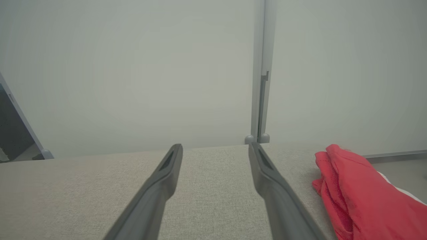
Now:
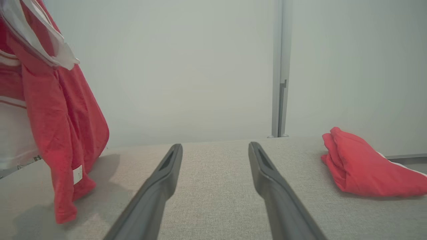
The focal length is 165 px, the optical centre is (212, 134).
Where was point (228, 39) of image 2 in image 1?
[198, 18]
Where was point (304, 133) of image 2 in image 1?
[286, 133]
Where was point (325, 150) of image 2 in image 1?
[317, 171]
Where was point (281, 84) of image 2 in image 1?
[262, 76]
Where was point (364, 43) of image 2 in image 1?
[355, 32]
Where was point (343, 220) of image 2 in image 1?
out of view
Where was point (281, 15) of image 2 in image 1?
out of view
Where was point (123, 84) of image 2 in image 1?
[67, 74]
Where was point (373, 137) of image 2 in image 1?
[356, 137]
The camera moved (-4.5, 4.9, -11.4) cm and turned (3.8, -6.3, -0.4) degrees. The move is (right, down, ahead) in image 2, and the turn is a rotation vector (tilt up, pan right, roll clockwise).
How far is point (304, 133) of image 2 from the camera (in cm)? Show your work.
Match in image 1: (286, 133)
Lens distortion: small
With the camera's turn undone = (286, 133) rotated by (-3.8, 6.3, 0.4) degrees = (309, 145)
Disparity in y = 145 - 133 = 12 px
Pixels from centre = 145 - 134 = 11 px
Depth = (focal length · move down - pixels from centre · move ahead) / disparity = (165 · 4.9 - 11 · (-11.4)) / 12 = (808.5 - (-125.4)) / 12 = 933.9 / 12 = 77.8 cm
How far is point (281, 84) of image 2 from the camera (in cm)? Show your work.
Match in image 1: (262, 76)
Lens distortion: small
With the camera's turn undone = (262, 76) rotated by (-3.8, 6.3, 0.4) degrees = (282, 86)
Disparity in y = 86 - 84 = 2 px, too small to triangulate
Depth by eye ≈ 71.4 cm
